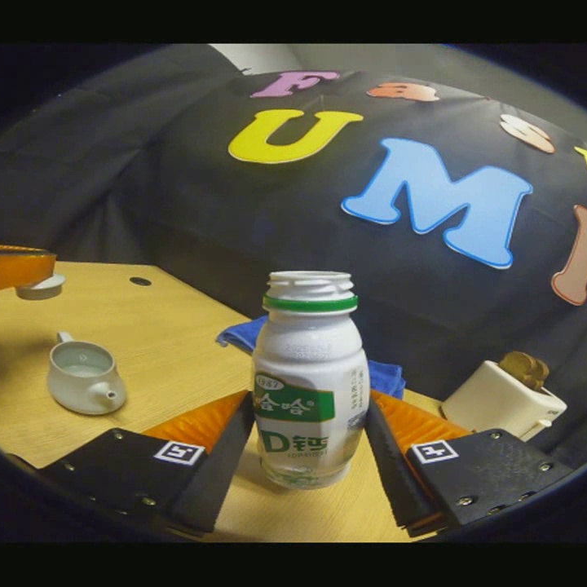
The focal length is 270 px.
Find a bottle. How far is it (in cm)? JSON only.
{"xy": [309, 355], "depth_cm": 11.0}
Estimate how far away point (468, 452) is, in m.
0.069
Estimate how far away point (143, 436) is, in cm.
7.9
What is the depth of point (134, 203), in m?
0.649
